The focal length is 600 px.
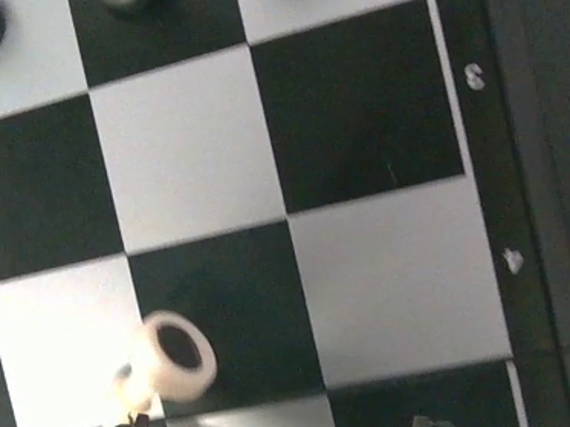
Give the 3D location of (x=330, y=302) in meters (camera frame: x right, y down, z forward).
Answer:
(0.008, 0.016, 0.107)

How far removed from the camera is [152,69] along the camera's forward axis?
0.363ft

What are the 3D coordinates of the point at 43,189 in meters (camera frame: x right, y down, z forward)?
(-0.047, -0.005, 0.114)

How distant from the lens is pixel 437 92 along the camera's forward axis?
0.340 ft

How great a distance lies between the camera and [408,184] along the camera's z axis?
0.10 meters

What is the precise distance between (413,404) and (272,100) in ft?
0.20

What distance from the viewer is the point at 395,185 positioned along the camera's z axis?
0.10m

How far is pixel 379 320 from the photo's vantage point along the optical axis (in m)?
0.10

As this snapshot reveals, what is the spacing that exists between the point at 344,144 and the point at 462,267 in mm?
29

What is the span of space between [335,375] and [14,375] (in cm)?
6.4

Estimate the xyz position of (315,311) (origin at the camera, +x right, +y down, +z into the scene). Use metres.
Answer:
(0.005, 0.018, 0.107)

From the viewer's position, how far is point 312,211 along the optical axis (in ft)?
0.35

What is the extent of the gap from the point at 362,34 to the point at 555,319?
5.8cm

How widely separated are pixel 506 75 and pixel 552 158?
2.3 cm

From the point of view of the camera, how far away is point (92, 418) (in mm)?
114

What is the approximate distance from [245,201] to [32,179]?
0.04 m

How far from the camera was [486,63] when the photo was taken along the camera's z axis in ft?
0.34

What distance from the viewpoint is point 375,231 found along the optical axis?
10.5 cm
